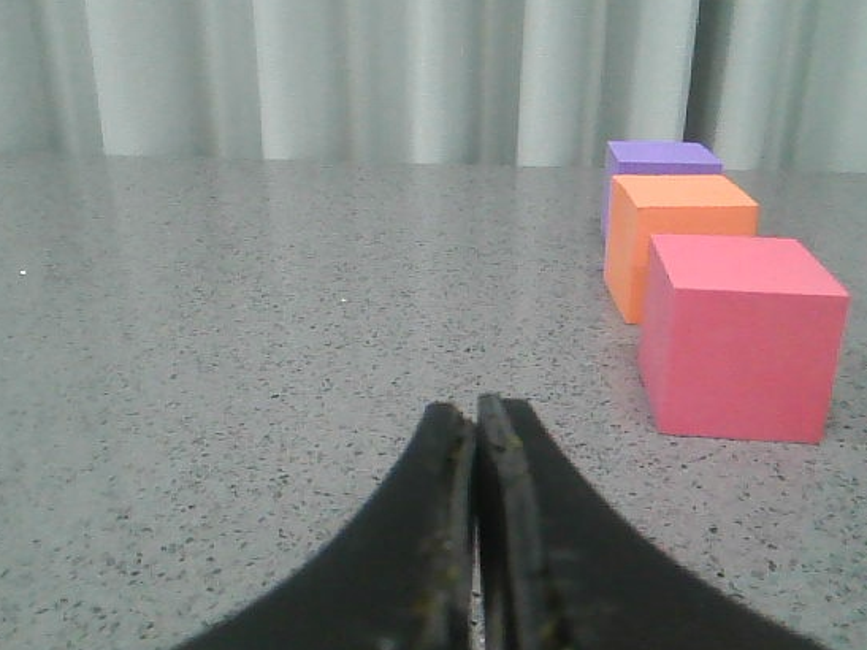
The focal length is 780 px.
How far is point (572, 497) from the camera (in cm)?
8.9
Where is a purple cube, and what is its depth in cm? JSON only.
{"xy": [650, 159], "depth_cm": 46.7}
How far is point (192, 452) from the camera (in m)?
0.281
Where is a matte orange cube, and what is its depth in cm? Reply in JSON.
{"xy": [706, 203], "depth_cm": 37.1}
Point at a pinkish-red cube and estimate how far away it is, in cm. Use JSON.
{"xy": [745, 311], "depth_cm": 27.6}
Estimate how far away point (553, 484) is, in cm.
9.1
